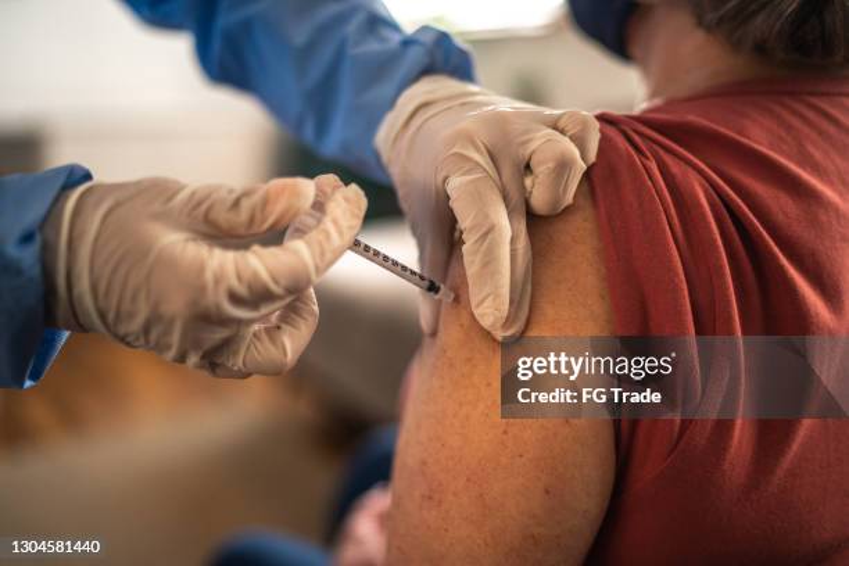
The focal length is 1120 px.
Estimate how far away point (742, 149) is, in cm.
65.4
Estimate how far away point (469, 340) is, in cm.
64.7
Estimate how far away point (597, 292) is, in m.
0.629
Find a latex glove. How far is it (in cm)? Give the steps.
Position in the image: (194, 268)
Edges: (45, 265), (325, 268)
Size in pixels = √((325 − 45)² + (268 − 265)²) = 280 px
Actual size ≈ 14.0 cm
Depth = focal length × actual size / size in pixels = 1120 × 14.0 / 280 = 56.0 cm
